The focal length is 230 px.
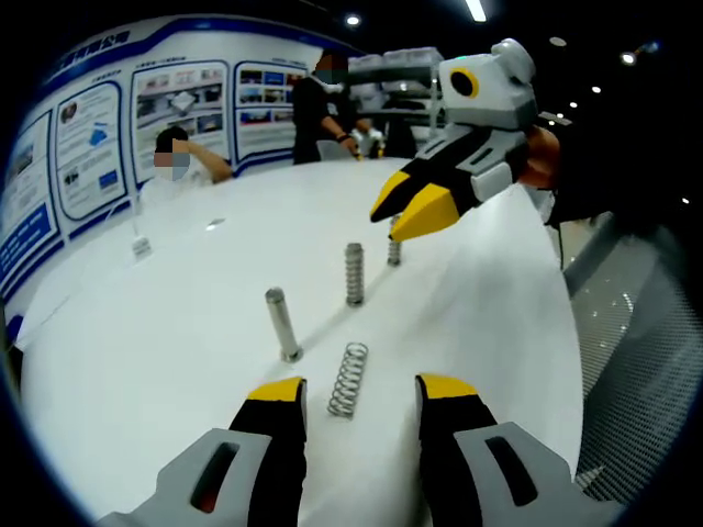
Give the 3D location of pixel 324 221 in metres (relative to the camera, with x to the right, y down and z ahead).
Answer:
(-0.053, -0.082, 0.388)

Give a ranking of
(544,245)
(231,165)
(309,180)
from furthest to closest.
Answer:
1. (231,165)
2. (309,180)
3. (544,245)

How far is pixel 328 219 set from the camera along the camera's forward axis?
40.0 cm

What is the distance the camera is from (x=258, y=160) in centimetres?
207.7

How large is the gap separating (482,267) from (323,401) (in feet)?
0.80

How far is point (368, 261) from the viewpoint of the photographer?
274 millimetres

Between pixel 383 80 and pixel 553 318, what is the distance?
3118mm

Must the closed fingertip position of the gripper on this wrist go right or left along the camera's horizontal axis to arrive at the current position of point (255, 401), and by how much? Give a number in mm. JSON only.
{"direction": "left", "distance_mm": 46}

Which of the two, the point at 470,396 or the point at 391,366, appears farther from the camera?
the point at 391,366

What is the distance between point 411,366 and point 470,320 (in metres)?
0.08

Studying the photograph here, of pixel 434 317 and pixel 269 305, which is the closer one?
pixel 269 305

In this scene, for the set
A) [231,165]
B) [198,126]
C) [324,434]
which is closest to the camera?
[324,434]

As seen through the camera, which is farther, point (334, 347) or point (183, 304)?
point (183, 304)

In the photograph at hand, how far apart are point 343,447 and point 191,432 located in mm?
99

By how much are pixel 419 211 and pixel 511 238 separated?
323 mm

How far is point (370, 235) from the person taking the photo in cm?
33.8

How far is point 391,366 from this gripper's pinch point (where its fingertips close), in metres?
0.04

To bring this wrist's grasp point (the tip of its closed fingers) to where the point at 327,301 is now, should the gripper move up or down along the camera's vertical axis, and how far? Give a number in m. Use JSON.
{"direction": "up", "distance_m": 0.029}

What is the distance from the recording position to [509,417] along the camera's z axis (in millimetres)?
106

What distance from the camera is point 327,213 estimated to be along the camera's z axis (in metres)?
0.42

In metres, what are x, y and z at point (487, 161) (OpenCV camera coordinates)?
(0.088, -0.072, 0.126)

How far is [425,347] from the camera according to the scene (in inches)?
6.53

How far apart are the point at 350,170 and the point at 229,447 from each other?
3.264 feet

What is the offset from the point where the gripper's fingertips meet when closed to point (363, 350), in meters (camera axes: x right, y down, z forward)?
(0.001, -0.001, 0.043)

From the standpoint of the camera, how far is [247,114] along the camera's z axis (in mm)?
1730

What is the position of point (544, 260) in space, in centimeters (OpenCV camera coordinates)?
(30.4, -1.4, 28.6)

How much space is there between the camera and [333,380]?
14.3 centimetres
